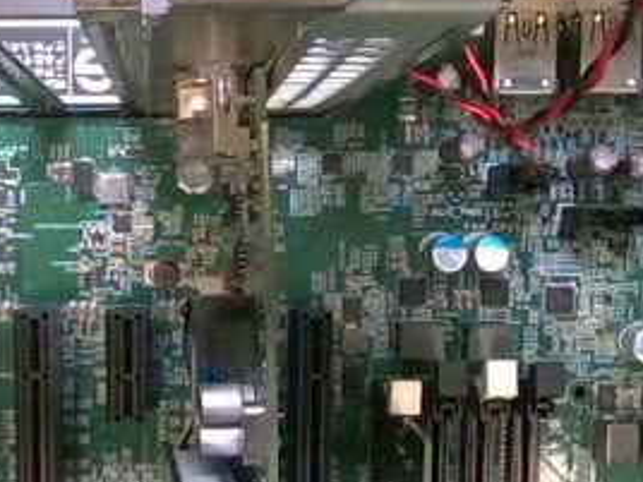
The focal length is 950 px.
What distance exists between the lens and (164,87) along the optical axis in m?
0.174

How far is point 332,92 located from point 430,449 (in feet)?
0.289

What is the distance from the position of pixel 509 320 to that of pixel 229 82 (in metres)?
0.095

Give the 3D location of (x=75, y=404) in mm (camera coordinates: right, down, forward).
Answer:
(-56, 37, 209)

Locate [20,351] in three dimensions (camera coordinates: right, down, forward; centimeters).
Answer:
(-6.5, 2.4, 19.7)

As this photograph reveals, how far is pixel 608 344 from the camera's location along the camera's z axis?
227 millimetres

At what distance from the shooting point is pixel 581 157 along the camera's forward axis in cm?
21.8

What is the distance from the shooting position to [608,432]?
0.221m

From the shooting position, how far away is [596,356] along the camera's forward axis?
227 millimetres

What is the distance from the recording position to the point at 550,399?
0.686ft

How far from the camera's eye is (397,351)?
0.218 metres

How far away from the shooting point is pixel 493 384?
0.205 m

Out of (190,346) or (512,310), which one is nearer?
(190,346)

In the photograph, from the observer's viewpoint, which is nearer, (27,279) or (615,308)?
(27,279)

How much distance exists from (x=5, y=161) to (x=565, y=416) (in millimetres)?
139

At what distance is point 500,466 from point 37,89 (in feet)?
0.432

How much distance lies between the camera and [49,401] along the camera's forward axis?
0.199 metres

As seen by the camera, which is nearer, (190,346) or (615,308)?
(190,346)

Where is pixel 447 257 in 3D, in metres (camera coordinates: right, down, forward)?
(0.026, 0.004, 0.212)

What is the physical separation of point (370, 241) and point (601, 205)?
5.1cm

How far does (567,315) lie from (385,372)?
0.141ft
